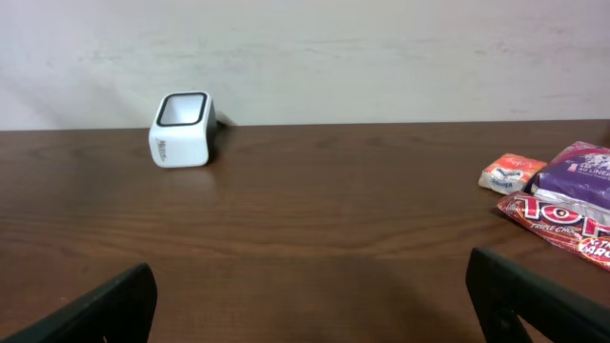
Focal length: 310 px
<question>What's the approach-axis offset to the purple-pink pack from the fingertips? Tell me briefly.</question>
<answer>It's 22.2 centimetres.</answer>
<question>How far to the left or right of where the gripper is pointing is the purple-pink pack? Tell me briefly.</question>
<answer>28.6 centimetres to the right.</answer>
